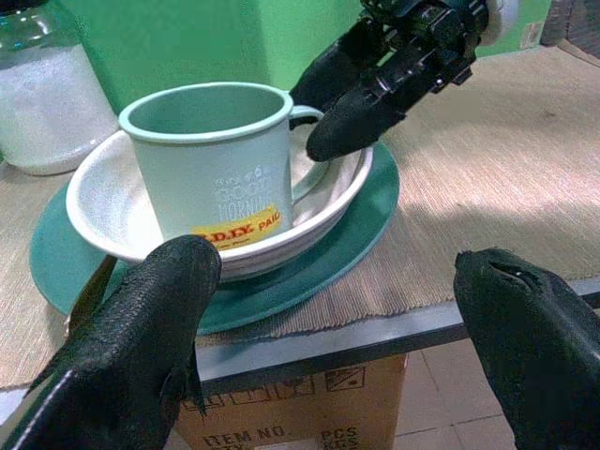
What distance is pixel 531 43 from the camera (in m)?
0.451

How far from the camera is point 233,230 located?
18.4 centimetres

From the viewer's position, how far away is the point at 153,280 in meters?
0.071

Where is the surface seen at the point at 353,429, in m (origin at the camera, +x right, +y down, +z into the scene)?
(0.081, 0.317, 0.593)

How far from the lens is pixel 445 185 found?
0.913 feet

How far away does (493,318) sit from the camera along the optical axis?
0.266 ft

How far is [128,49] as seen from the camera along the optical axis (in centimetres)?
38.7

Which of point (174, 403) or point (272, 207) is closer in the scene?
point (174, 403)

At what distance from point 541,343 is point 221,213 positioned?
139 mm

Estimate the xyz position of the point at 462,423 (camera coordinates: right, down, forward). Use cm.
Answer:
(32.5, 40.0, 77.2)

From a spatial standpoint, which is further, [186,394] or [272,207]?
[272,207]

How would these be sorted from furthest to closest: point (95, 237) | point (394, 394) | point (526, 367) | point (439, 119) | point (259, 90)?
point (394, 394) → point (439, 119) → point (259, 90) → point (95, 237) → point (526, 367)

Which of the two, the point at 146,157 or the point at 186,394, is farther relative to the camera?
the point at 146,157

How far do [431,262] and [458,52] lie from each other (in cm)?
11.3

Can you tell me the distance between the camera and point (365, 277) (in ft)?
0.725

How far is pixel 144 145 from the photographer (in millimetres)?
164

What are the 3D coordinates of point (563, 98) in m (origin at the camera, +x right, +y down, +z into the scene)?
(0.248, -0.120, 0.360)

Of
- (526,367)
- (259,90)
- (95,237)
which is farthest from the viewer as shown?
(259,90)

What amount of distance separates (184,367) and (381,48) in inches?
8.22

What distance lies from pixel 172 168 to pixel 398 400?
0.519m

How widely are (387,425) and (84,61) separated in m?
0.626

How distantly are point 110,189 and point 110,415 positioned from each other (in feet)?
0.613

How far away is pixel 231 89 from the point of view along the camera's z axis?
0.708ft
